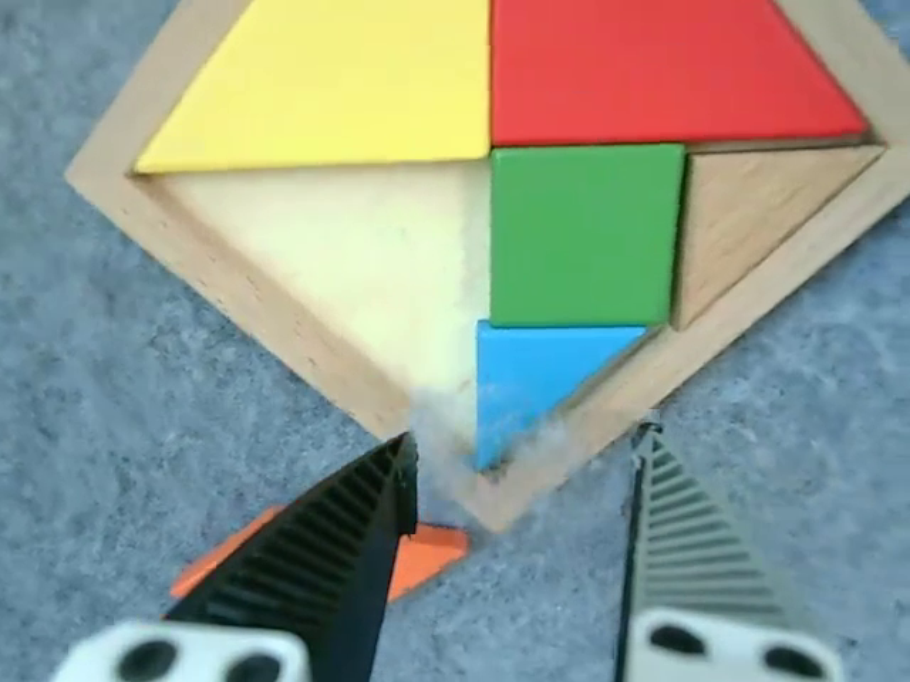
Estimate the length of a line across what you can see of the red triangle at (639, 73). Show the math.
True size ≈ 5.7 cm
Endpoints: (492, 73), (828, 73)
Size in the image = 828 - 492 = 336 px
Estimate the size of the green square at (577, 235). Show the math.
True size ≈ 3.4 cm
Endpoints: (492, 235), (674, 235)
Size in the image = 674 - 492 = 182 px
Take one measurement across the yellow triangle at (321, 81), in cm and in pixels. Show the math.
True size ≈ 5.4 cm
Endpoints: (190, 87), (488, 74)
Size in the image = √((488 - 190)² + (87 - 74)²) = 298 px
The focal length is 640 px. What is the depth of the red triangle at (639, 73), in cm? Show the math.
Depth = focal length × true size / size in the image = 640 × 5.7 / 336 = 10.9 cm
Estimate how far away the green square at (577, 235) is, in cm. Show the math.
Depth = focal length × true size / size in the image = 640 × 3.4 / 182 = 12.0 cm
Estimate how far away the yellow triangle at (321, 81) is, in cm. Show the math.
Depth = focal length × true size / size in the image = 640 × 5.4 / 298 = 11.6 cm
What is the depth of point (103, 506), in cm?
16.4
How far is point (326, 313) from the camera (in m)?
0.139
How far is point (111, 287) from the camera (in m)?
0.142
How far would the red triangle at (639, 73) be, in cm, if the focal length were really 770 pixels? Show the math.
Depth = focal length × true size / size in the image = 770 × 5.7 / 336 = 13.1 cm
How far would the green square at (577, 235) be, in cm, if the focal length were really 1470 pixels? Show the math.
Depth = focal length × true size / size in the image = 1470 × 3.4 / 182 = 27.5 cm
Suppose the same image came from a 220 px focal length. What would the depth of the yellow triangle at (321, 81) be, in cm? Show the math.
Depth = focal length × true size / size in the image = 220 × 5.4 / 298 = 4.0 cm
